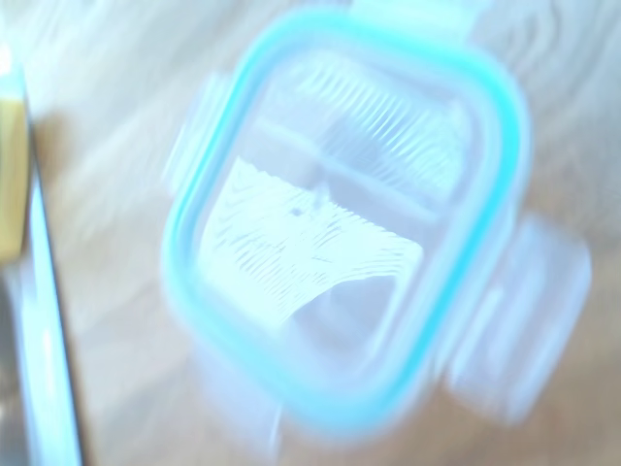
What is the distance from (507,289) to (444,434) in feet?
0.202

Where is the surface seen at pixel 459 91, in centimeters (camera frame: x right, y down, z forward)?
(6.0, -6.1, 24.8)

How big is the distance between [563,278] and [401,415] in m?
0.084

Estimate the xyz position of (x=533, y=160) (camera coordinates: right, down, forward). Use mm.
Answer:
(83, -29, 227)

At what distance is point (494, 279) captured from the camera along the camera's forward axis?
0.746 feet

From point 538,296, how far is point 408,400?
6.6 cm

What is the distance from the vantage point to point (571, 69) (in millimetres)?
227

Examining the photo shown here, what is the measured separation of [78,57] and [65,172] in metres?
0.080

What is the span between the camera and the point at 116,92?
0.368 meters

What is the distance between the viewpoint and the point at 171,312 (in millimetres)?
311

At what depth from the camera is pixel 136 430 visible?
30.8 cm

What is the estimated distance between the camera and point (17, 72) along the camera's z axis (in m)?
0.432

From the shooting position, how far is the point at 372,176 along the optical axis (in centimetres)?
26.1

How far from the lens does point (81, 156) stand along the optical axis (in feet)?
1.231

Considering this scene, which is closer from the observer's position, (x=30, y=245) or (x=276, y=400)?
(x=276, y=400)

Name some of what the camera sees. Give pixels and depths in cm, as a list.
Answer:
- lid [341,218]: 26.6 cm

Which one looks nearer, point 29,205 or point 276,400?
point 276,400
